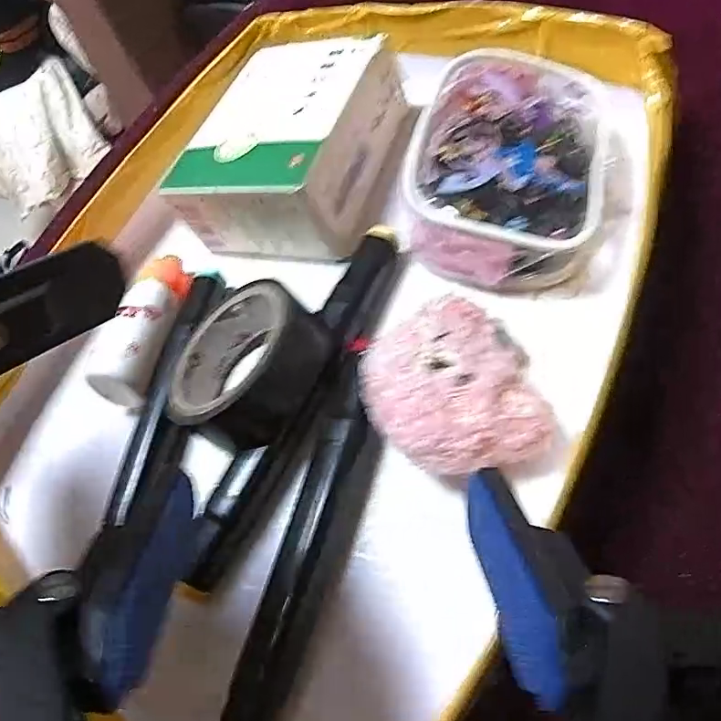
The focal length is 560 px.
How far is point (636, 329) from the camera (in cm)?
16.4
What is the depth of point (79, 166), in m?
1.497
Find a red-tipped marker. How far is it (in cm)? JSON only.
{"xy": [297, 577], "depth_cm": 14.5}
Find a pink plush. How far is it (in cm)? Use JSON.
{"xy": [450, 389], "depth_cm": 14.3}
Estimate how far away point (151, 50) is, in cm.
120.7
